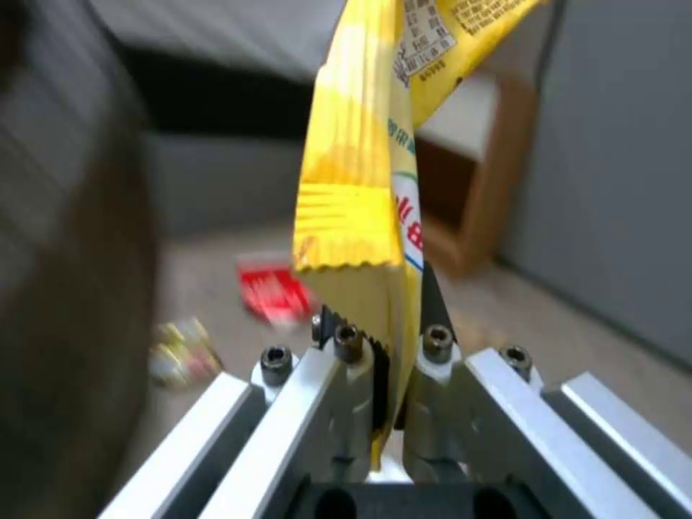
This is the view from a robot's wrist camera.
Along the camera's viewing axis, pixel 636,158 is 89.8 cm out.
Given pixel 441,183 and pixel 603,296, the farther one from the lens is pixel 441,183.
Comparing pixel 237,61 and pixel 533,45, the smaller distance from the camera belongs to pixel 237,61.
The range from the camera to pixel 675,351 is 90.6 cm.
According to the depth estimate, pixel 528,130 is 103.8 cm from the camera.
